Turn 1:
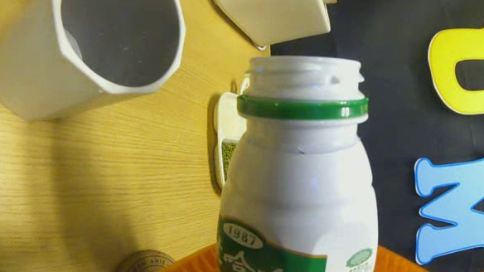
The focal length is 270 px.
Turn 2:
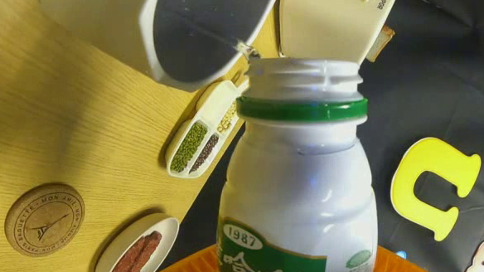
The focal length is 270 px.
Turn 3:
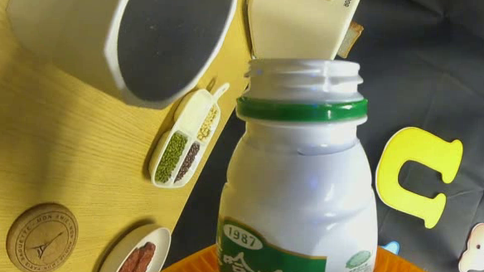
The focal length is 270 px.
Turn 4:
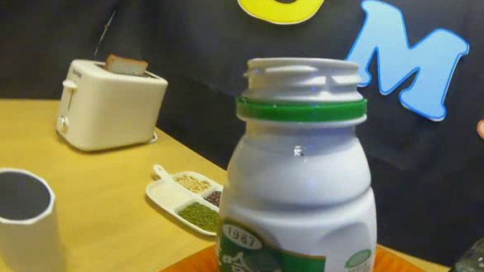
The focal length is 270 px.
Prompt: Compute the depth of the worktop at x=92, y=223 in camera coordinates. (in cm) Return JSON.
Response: {"result_cm": 32.9}

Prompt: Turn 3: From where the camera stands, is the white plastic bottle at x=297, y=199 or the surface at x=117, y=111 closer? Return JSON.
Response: {"result": "white plastic bottle at x=297, y=199"}

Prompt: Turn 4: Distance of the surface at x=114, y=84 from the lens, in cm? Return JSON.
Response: {"result_cm": 49.0}

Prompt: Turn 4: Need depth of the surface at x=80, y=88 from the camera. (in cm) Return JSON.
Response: {"result_cm": 47.0}

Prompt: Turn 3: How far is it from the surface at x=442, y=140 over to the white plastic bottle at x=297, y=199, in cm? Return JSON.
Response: {"result_cm": 97.5}

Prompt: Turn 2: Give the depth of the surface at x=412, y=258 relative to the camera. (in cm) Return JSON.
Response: {"result_cm": 66.7}

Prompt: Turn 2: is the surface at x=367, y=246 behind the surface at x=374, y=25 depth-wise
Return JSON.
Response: {"result": false}

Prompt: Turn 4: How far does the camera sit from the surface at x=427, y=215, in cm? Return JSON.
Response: {"result_cm": 61.2}

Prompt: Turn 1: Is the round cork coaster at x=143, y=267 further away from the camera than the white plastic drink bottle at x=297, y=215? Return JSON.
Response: {"result": true}

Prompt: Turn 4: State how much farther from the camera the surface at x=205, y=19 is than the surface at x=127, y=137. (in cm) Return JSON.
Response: {"result_cm": 30.0}

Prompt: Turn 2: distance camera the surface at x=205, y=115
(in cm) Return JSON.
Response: {"result_cm": 42.9}

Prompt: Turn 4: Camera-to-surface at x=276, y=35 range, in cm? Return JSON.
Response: {"result_cm": 77.6}

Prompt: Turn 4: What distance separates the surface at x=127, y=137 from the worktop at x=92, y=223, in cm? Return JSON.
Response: {"result_cm": 28.2}

